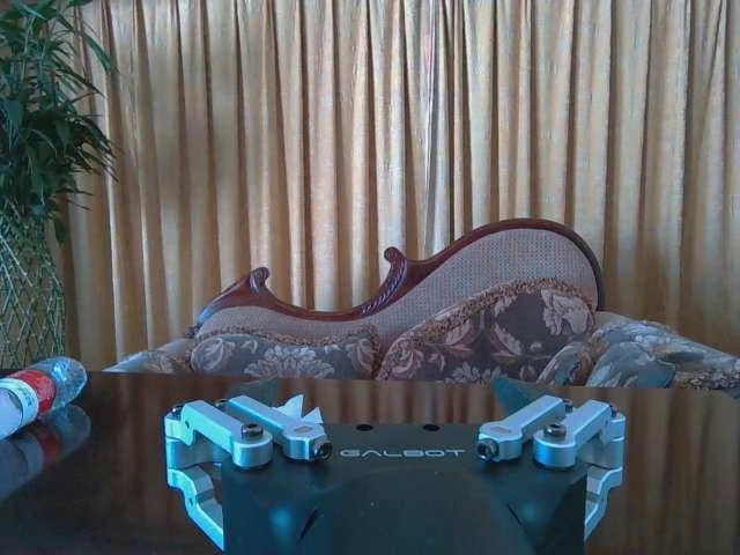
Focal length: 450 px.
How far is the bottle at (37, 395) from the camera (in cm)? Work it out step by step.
Physical span ≈ 5.5 cm
Opposite edges: (24, 370), (47, 412)
Apparent span = sqrt((47 - 24)^2 + (412 - 370)^2) = 48 px
Depth = focal length * physical span / apparent span = 450 * 5.5 / 48 = 51.6 cm
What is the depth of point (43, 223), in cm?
196.1
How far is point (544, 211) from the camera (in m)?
2.29
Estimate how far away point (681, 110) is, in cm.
213.9
